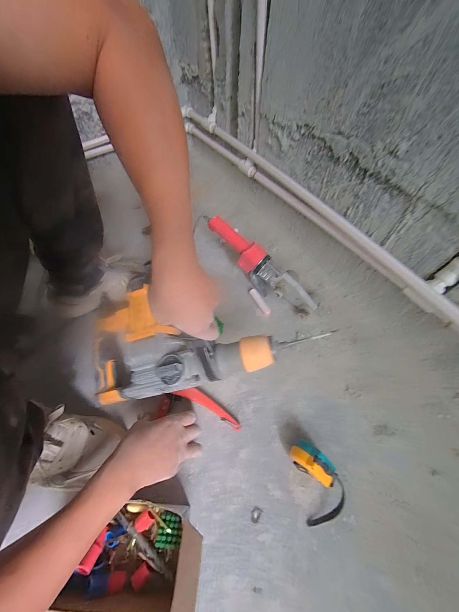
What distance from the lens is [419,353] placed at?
1.559 ft

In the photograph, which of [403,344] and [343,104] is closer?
[343,104]

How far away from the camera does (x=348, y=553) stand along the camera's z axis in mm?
360

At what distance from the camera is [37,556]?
0.774ft

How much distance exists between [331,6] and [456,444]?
0.774 metres

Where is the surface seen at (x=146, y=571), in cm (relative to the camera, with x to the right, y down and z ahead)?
(-12.0, 38.6, 33.1)

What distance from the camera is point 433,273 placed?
0.396m

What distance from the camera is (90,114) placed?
28.77 inches

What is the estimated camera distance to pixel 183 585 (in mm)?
287

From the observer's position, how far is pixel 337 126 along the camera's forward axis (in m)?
0.415

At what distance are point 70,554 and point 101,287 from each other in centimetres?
44.9

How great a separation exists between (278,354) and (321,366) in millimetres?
101

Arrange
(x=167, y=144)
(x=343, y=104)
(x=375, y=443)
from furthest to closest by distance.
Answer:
(x=375, y=443) → (x=343, y=104) → (x=167, y=144)

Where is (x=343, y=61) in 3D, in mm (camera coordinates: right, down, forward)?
(183, -393, 364)

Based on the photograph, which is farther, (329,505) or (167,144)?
(329,505)

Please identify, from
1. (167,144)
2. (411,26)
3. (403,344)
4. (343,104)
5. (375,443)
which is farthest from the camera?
(403,344)

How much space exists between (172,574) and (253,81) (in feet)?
3.155

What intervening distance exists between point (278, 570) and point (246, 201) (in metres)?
0.888

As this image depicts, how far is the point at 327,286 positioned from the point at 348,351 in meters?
0.175

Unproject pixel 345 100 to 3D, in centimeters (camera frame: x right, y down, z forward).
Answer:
(19.7, -34.8, 38.6)

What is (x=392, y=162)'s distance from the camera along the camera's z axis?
0.363m

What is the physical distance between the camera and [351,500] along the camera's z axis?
1.310 feet
